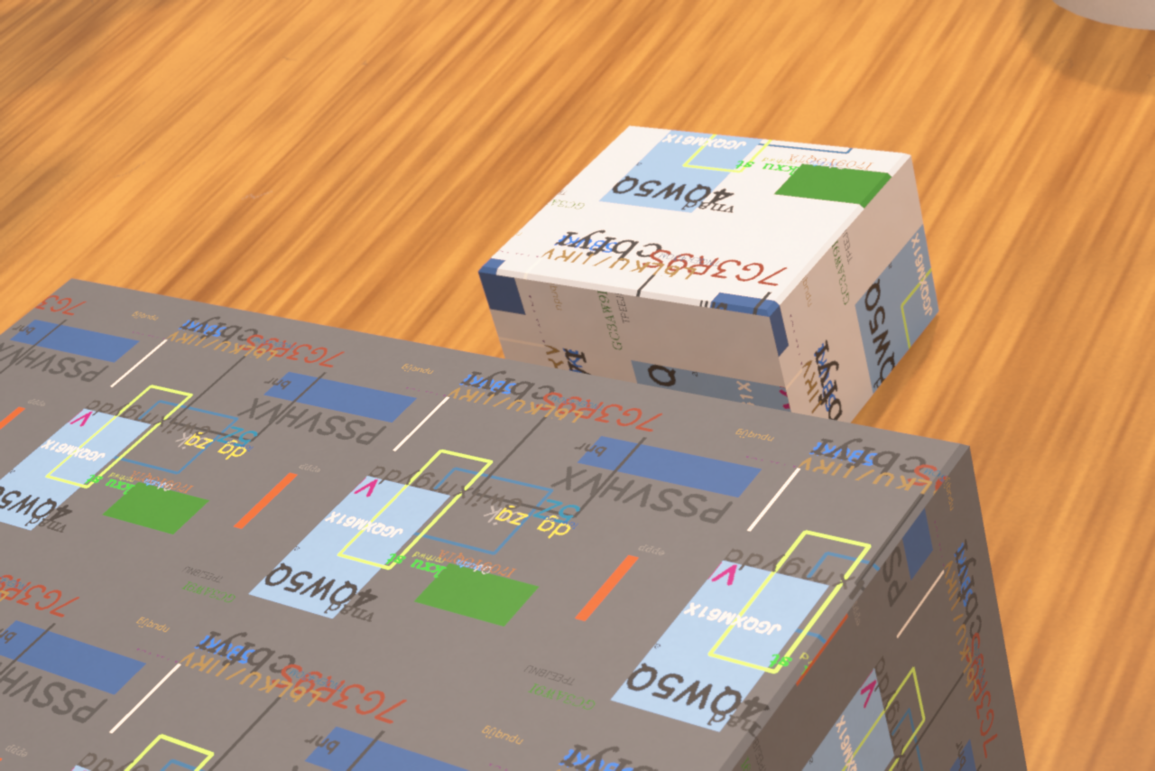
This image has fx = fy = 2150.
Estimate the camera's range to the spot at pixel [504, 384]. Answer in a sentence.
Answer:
The spot at pixel [504, 384] has a depth from the camera of 30.6 cm.
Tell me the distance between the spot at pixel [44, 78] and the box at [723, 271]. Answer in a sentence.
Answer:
The distance of the spot at pixel [44, 78] from the box at [723, 271] is about 30.8 cm.
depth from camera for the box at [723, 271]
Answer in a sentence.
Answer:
Looking through the camera, the box at [723, 271] is about 36.8 cm away.
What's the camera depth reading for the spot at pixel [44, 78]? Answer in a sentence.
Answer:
The scene depth at the spot at pixel [44, 78] is 61.1 cm.
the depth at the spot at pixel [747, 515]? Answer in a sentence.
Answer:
Looking through the camera, the spot at pixel [747, 515] is about 26.8 cm away.
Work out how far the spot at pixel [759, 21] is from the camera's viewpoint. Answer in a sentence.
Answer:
The spot at pixel [759, 21] has a depth from the camera of 52.8 cm.
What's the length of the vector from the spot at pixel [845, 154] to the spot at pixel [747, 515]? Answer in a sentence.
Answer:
The estimated distance from the spot at pixel [747, 515] to the spot at pixel [845, 154] is 13.9 cm.
